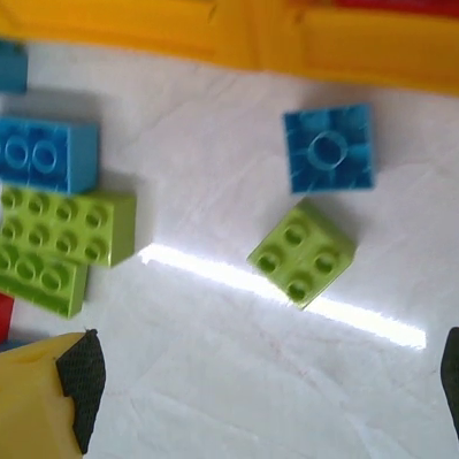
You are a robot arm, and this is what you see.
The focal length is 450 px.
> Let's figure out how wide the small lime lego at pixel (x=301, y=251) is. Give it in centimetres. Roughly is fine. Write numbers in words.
Three centimetres
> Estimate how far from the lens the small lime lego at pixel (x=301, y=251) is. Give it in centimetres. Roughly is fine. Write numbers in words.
Eighteen centimetres
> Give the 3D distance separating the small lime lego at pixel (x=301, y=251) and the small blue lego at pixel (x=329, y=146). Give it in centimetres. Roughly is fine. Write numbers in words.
Four centimetres
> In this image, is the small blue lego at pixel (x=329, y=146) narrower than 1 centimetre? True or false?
False
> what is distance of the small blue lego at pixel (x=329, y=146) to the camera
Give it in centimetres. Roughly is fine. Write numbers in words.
Seventeen centimetres
